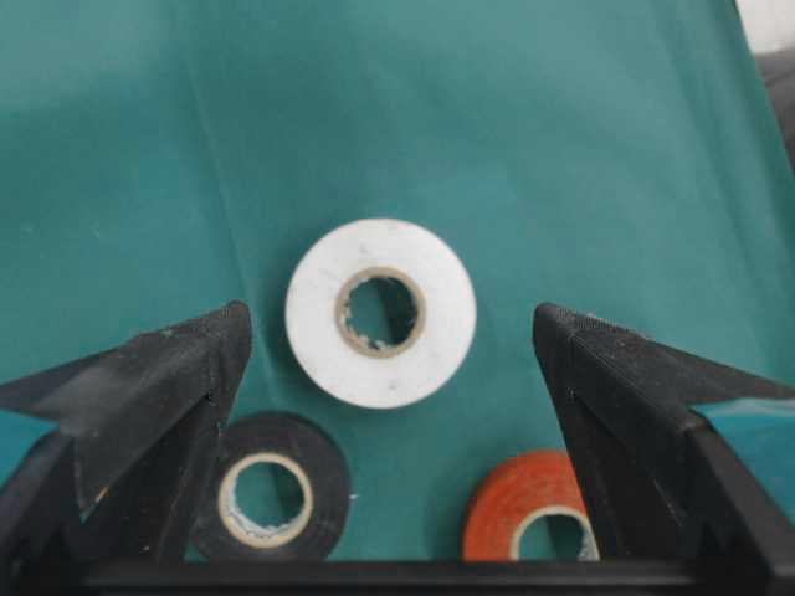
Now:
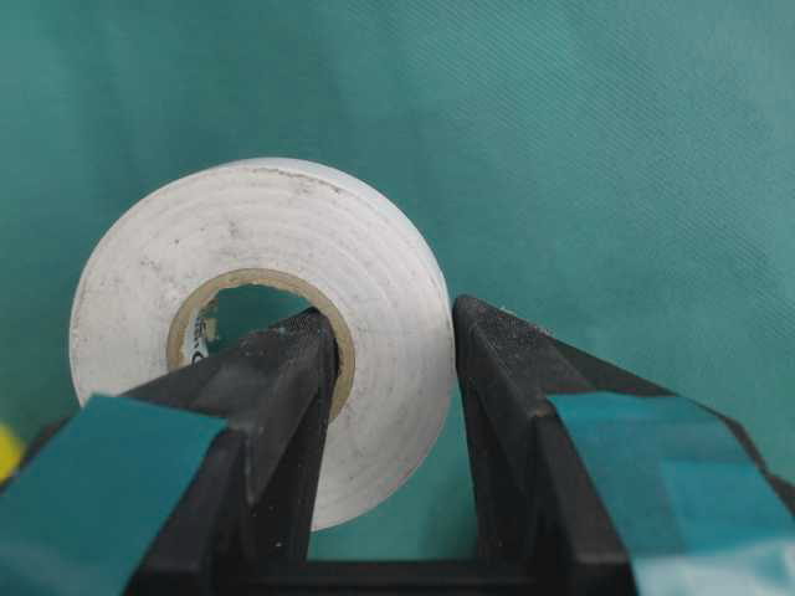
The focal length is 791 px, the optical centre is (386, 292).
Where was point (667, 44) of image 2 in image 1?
[570, 189]
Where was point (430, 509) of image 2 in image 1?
[430, 499]
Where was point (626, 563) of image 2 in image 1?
on the gripper
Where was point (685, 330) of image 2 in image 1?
hidden
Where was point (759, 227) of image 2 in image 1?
[638, 303]
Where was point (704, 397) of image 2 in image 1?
hidden
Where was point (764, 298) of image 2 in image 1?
hidden
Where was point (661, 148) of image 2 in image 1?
[570, 255]
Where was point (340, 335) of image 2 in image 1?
moved
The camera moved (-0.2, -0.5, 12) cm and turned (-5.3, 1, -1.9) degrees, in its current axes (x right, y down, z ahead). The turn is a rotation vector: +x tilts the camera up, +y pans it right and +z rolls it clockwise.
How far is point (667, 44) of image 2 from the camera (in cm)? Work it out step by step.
Match in image 1: (570, 189)
Lens distortion: small
Without the rotation = (570, 189) rotated by (5.3, -1, 1.9) degrees = (563, 120)
Parallax in x = 563 - 667 = -104 px
Pixels from centre = 563 - 386 = 177 px
Depth = (focal length * move right - pixels from centre * move ahead) / parallax = (791 * (-0.2) - 177 * 12) / (-104) = (-158.2 - 2124) / (-104) = -2282.2 / (-104) = 21.9 cm
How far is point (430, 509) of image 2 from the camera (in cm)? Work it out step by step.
Match in image 1: (430, 499)
Lens distortion: small
Without the rotation = (430, 499) rotated by (5.3, -1, 1.9) degrees = (410, 423)
Parallax in y = 423 - 509 = -86 px
Pixels from centre = 423 - 292 = 131 px
Depth = (focal length * move down - pixels from centre * move ahead) / parallax = (791 * (-0.5) - 131 * 12) / (-86) = (-395.5 - 1572) / (-86) = -1967.5 / (-86) = 22.9 cm
